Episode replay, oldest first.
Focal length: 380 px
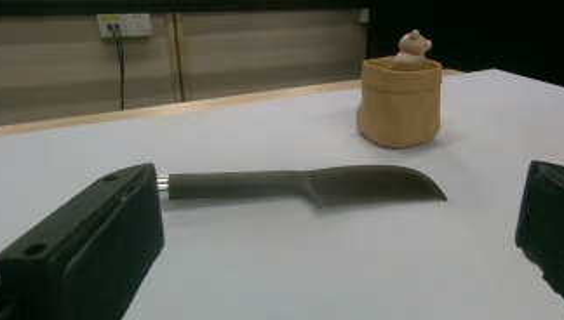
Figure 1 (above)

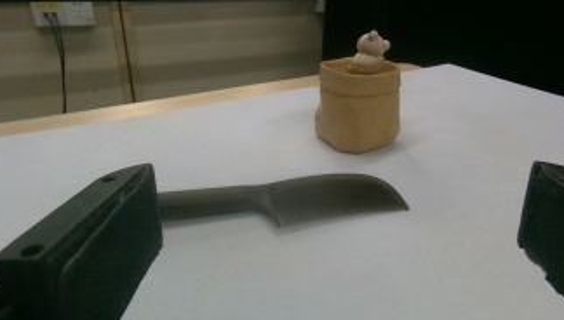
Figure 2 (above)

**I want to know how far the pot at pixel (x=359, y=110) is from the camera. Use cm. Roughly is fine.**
About 34 centimetres.

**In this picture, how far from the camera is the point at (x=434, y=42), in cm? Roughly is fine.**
Somewhere near 128 centimetres.

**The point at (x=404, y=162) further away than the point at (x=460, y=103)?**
No.

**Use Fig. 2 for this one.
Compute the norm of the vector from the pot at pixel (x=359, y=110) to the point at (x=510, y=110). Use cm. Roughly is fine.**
Roughly 28 centimetres in a straight line.

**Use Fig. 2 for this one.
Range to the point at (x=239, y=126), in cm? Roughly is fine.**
Approximately 41 centimetres.

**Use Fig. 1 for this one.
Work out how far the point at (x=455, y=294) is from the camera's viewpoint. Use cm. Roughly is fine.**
Approximately 21 centimetres.

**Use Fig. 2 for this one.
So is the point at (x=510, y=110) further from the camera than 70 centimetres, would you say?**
No.

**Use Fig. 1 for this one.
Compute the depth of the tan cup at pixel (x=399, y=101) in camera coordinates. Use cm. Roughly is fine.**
Looks like 34 centimetres.

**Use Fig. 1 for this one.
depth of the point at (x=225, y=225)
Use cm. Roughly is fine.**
It's roughly 26 centimetres from the lens.

